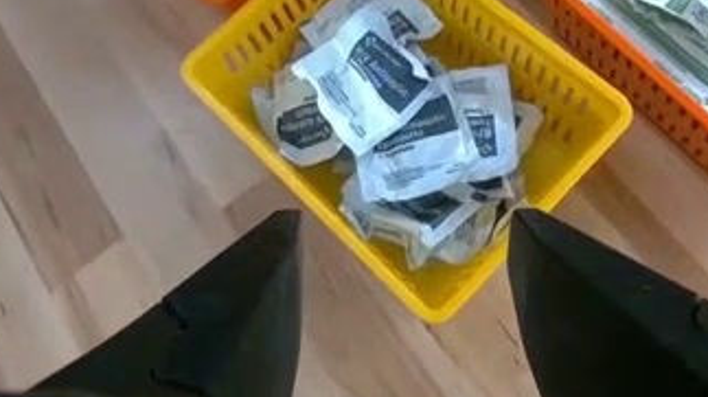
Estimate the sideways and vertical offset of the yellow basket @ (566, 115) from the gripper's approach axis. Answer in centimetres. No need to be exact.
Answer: 8 centimetres right, 5 centimetres down
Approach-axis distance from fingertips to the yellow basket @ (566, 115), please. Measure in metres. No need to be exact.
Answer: Around 0.18 metres
